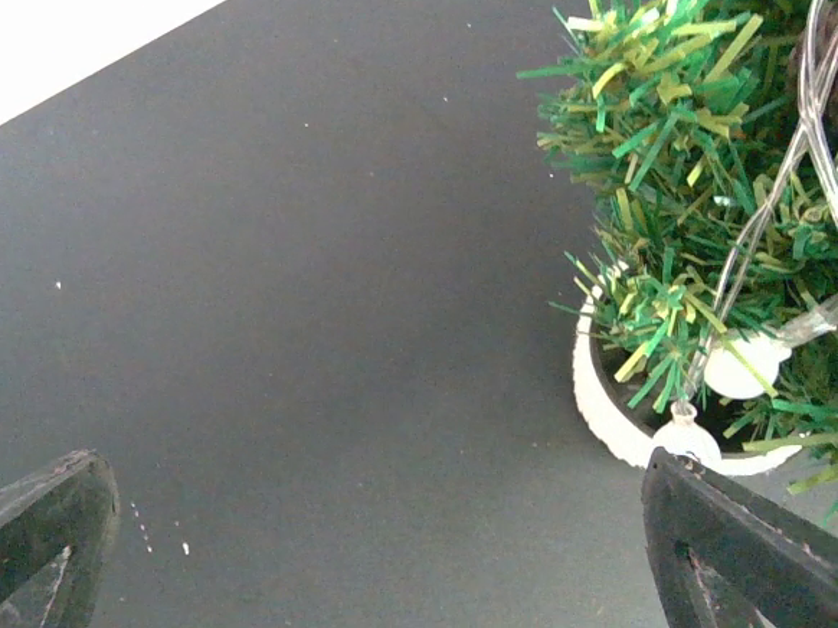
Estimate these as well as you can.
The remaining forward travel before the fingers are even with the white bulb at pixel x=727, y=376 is 0.031m.
